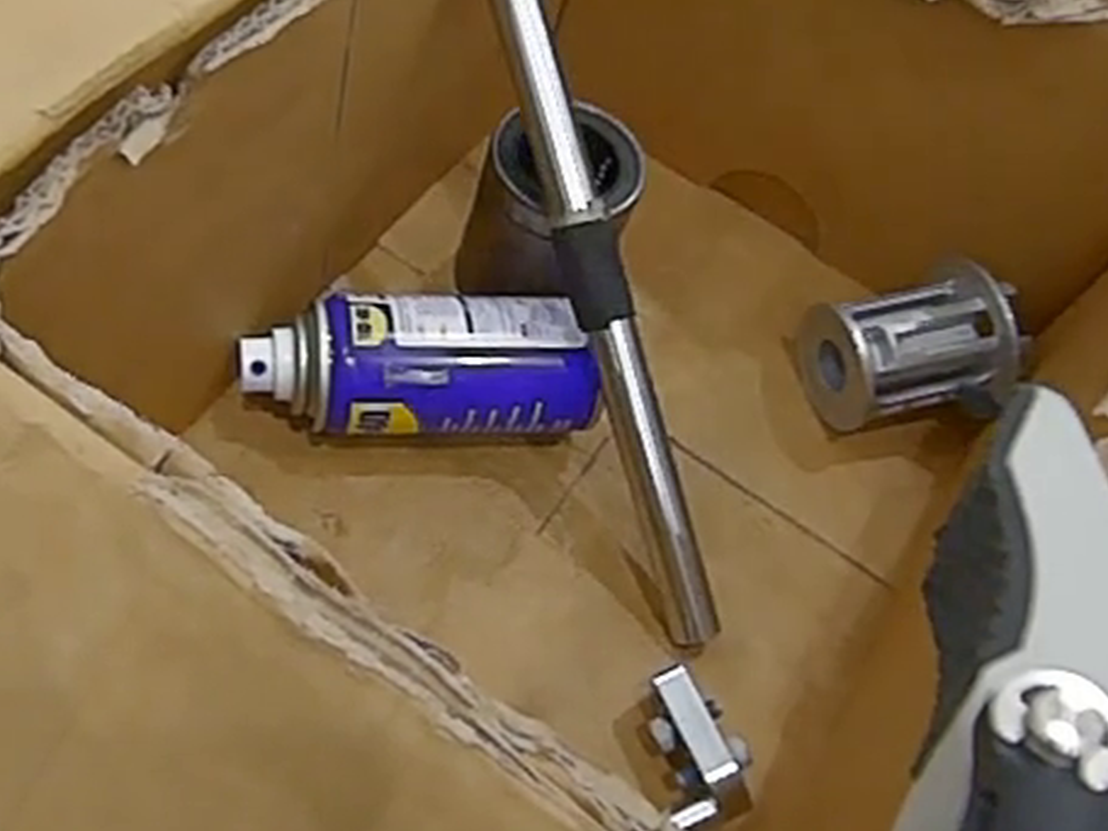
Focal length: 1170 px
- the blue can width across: 4.5 cm
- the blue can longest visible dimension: 11.2 cm
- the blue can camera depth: 35.1 cm
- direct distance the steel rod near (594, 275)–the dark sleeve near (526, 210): 3.0 cm
